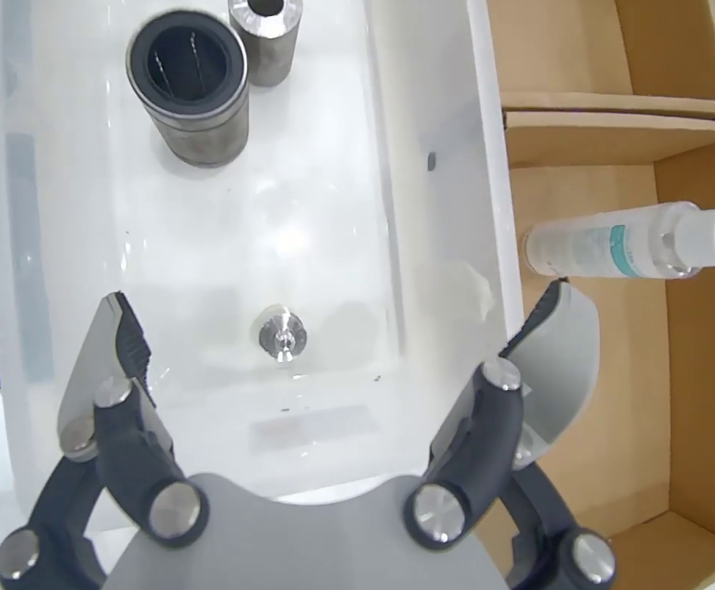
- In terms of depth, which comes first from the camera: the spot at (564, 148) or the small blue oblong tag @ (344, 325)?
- Not in the image
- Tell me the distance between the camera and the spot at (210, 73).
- Roughly 6.2 inches
